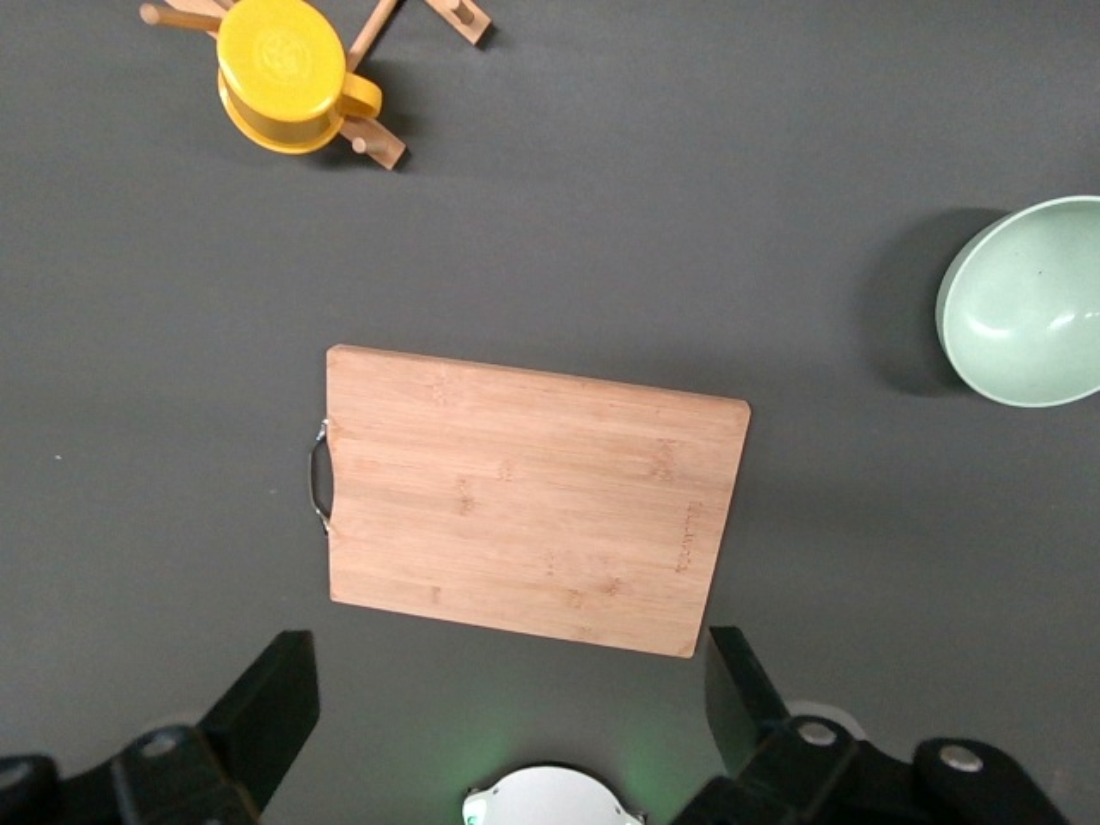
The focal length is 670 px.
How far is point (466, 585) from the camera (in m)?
0.583
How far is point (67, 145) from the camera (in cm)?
49.7
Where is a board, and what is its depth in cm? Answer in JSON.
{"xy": [509, 499], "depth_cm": 54.9}
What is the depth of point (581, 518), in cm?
54.8
